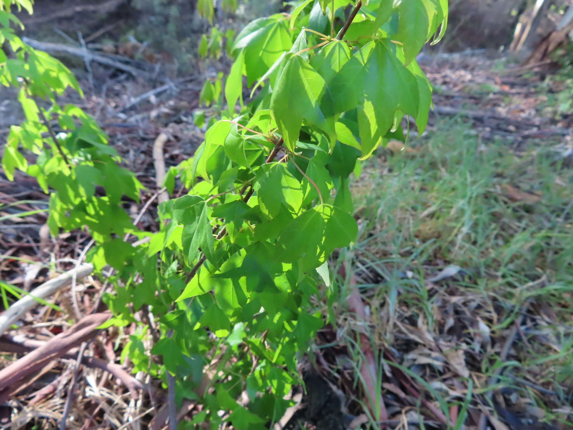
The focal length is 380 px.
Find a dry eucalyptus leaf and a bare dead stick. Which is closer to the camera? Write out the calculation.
Dry eucalyptus leaf: pixel (519, 195), depth ≈ 112.6 cm
Bare dead stick: pixel (369, 356), depth ≈ 69.1 cm
Depths: 69.1 < 112.6
Answer: bare dead stick
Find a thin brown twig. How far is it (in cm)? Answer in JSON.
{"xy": [246, 200], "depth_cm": 37.7}
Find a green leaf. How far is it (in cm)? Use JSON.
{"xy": [384, 95], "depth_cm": 29.6}
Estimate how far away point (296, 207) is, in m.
0.335
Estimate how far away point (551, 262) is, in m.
0.919
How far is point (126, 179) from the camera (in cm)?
59.7
